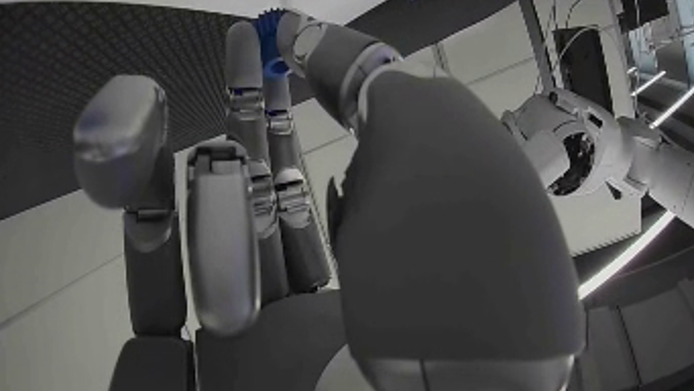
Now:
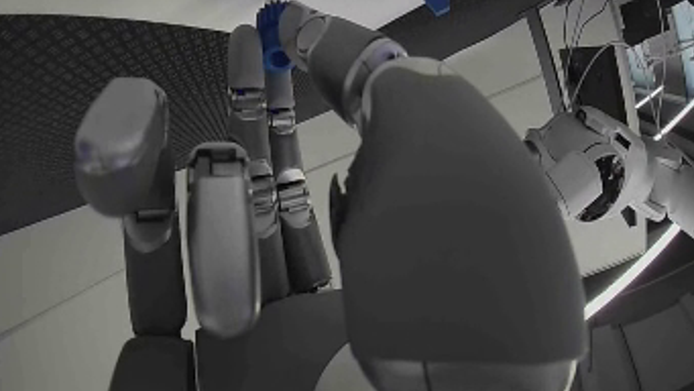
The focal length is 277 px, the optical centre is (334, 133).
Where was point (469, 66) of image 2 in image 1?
[459, 49]
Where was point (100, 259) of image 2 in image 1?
[109, 242]
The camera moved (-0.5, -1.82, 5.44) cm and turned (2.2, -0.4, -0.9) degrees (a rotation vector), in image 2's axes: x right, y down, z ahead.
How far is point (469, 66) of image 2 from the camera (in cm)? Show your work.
Match in image 1: (459, 49)
Lens distortion: too large to triangulate
Estimated depth: about 139.5 cm
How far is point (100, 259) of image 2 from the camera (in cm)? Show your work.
Match in image 1: (109, 242)
Lens distortion: too large to triangulate
Estimated depth: about 77.5 cm
